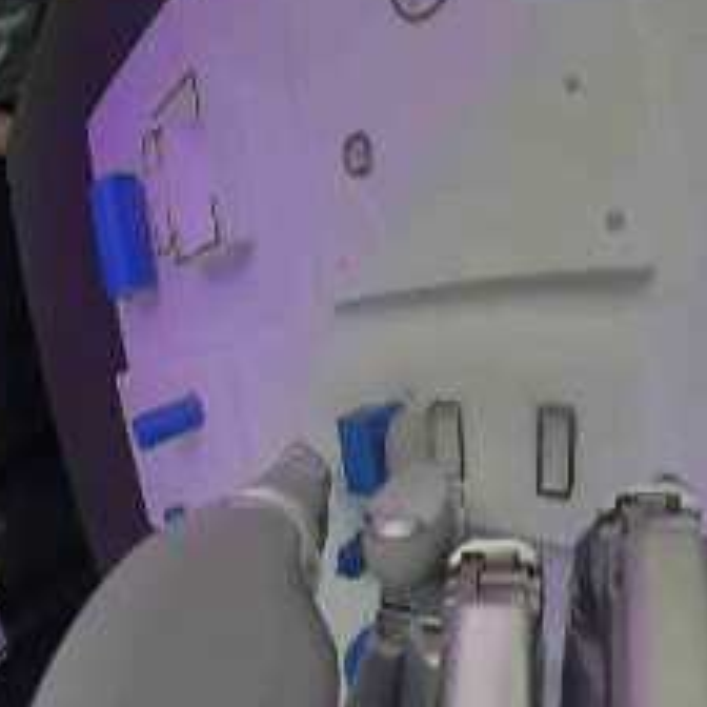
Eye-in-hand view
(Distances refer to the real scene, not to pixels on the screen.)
direct distance the point at [541, 184]–the point at [585, 392] = 5 centimetres
closest between the point at [541, 184] and the point at [156, 481] = The point at [541, 184]
the point at [500, 361] distance to camera = 13 centimetres
3D distance between the point at [500, 361] and the point at [156, 481] = 26 centimetres
deeper of the point at [159, 52] and the point at [585, 392] = The point at [159, 52]
depth to the point at [48, 178] = 38 centimetres
the point at [604, 178] camera range = 11 centimetres
